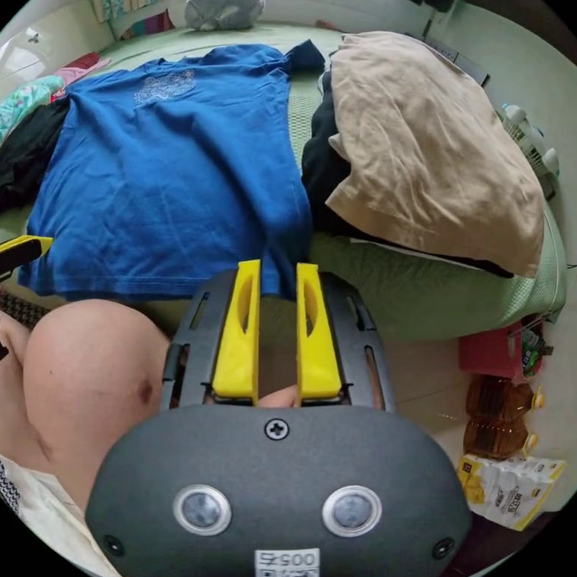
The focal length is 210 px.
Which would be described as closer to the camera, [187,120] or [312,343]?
[312,343]

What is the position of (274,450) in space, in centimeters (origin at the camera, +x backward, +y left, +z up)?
(-4.3, 0.3, -4.0)

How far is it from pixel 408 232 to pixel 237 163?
16.0 centimetres

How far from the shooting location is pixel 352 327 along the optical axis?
8.1 cm

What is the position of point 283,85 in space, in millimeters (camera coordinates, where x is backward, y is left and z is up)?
(-227, 4, 311)

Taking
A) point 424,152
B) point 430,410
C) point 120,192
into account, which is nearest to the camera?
point 424,152

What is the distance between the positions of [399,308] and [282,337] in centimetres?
12.2

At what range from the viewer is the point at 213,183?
175 millimetres

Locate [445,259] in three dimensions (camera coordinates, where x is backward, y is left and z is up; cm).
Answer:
(-17.5, -15.9, 2.6)

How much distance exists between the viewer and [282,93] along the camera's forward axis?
22.2 centimetres

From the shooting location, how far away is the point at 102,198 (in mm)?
165

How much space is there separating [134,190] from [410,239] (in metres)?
0.26

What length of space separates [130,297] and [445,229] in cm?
28.8

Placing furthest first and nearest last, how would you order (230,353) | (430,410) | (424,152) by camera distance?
1. (430,410)
2. (424,152)
3. (230,353)

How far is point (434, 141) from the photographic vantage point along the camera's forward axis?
117mm

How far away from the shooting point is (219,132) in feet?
0.60

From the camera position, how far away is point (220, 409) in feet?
0.16

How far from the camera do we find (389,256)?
17.9 cm

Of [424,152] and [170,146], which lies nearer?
[424,152]

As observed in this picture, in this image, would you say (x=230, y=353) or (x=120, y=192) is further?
(x=120, y=192)

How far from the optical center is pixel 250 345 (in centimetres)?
7.4

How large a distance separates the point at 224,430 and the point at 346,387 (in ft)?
0.13

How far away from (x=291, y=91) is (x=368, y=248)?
0.28 meters
